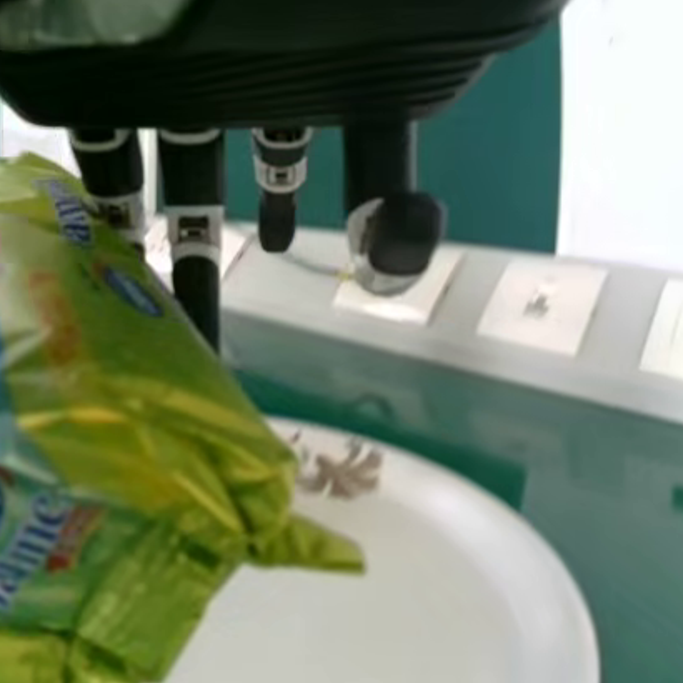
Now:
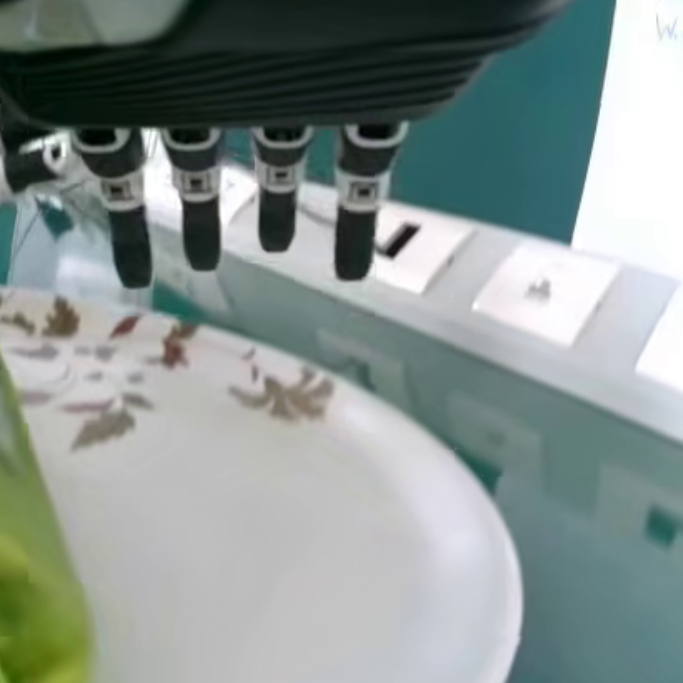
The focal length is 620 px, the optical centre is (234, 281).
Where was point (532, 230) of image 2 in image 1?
[517, 246]
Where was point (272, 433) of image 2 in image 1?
[336, 517]
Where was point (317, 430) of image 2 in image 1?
[375, 502]
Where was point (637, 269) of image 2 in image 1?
[624, 269]
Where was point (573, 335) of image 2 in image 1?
[577, 344]
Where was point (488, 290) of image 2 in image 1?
[489, 313]
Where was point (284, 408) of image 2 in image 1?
[341, 488]
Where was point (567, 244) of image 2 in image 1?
[552, 254]
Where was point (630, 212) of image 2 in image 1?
[609, 215]
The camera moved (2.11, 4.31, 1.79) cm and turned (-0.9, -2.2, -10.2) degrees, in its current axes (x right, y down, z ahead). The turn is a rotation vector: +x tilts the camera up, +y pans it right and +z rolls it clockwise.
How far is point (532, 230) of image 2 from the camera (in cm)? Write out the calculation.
Match in image 1: (517, 246)
Lens distortion: too large to triangulate
Depth by eye ≈ 43.2 cm
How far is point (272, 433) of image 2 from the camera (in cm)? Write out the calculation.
Match in image 1: (336, 517)
Lens distortion: too large to triangulate
Depth by eye ≈ 23.2 cm
